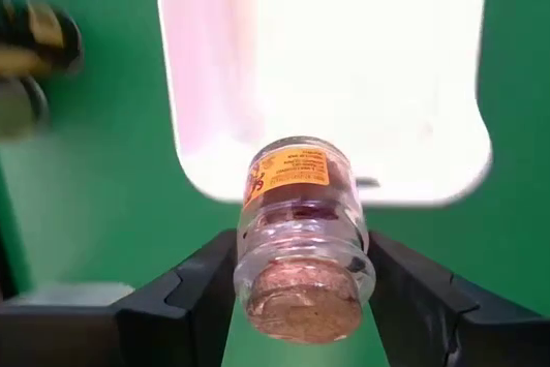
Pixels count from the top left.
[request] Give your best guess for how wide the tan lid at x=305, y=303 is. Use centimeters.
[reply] 2.6 centimeters
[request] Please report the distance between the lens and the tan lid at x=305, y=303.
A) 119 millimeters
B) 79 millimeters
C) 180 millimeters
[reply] B
